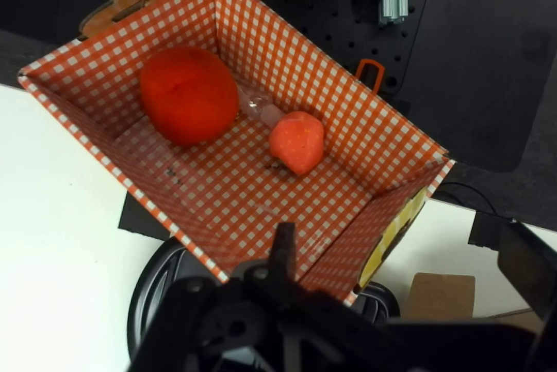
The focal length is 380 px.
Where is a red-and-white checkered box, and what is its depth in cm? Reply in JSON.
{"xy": [249, 206], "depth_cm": 34.2}
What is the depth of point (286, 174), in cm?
35.8
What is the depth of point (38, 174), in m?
0.364
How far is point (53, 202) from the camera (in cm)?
36.7
